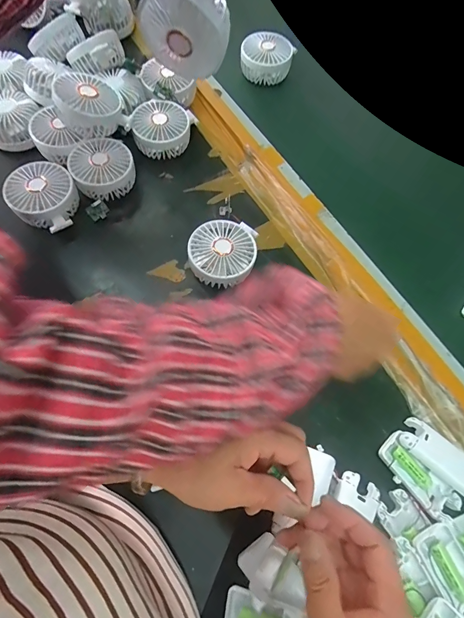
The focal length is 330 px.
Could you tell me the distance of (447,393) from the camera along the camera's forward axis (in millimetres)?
395

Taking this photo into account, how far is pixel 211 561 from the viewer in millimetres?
324

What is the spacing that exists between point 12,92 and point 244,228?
43.3 centimetres

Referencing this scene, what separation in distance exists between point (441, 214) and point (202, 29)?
47.3 centimetres

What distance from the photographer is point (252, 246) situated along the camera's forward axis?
0.433m

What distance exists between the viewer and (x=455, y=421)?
15.35 inches

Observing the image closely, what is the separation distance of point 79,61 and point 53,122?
0.136 metres

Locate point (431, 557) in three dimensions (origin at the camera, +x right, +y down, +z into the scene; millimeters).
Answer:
(194, 243, 320)

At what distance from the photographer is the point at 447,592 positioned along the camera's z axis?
1.017ft

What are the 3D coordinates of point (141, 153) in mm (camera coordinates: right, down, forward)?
(-144, -246, 527)

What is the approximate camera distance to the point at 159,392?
137 mm

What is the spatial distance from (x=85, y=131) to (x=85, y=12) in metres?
0.280

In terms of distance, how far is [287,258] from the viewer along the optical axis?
0.485 m

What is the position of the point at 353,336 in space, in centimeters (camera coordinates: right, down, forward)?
(10.5, 2.4, 28.7)

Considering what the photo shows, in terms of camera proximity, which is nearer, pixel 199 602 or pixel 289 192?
pixel 199 602

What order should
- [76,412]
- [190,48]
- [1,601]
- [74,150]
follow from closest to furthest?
[76,412], [1,601], [190,48], [74,150]

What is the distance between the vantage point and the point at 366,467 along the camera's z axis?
0.371 meters

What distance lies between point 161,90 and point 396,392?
0.557 m

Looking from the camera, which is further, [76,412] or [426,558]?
[426,558]

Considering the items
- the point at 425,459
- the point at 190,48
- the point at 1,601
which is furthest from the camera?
the point at 425,459

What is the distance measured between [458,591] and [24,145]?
77.8cm

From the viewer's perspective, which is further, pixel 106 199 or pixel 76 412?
pixel 106 199

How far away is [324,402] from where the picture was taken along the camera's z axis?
15.81 inches
